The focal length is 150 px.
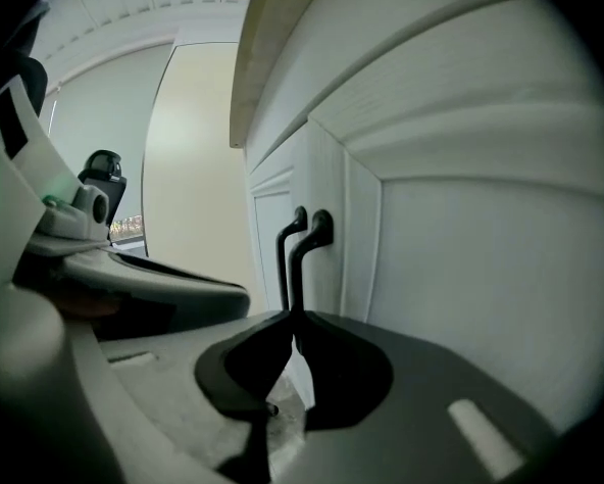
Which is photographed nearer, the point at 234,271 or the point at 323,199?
the point at 323,199

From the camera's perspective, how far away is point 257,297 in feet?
2.192

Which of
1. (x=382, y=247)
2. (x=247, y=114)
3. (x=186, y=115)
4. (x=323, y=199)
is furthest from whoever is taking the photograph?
(x=186, y=115)

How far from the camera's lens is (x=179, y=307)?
0.066m

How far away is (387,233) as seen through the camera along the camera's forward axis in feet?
0.215

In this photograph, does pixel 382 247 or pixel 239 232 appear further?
pixel 239 232

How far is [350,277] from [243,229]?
61.3 centimetres

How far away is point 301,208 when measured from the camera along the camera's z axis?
0.381 ft

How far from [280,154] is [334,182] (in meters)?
0.079

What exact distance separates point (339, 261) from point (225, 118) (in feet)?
2.746

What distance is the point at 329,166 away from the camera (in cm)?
8.8

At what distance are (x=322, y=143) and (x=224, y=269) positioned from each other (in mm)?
645

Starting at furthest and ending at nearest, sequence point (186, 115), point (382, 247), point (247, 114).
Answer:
1. point (186, 115)
2. point (247, 114)
3. point (382, 247)

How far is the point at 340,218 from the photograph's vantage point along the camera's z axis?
0.091 m

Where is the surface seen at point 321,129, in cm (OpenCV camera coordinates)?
(1.3, -7.2, 8.4)

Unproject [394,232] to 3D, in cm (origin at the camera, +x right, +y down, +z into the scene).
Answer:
(4.0, -0.4, 6.2)

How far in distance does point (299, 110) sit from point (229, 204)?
1.943 feet

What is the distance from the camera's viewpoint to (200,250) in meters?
0.561

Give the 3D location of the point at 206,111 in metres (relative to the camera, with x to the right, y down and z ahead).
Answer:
(-0.452, -0.612, 0.514)

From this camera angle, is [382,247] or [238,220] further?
[238,220]

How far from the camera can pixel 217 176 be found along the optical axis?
0.571 metres

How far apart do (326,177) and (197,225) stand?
637mm

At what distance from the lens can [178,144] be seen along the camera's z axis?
0.482 metres
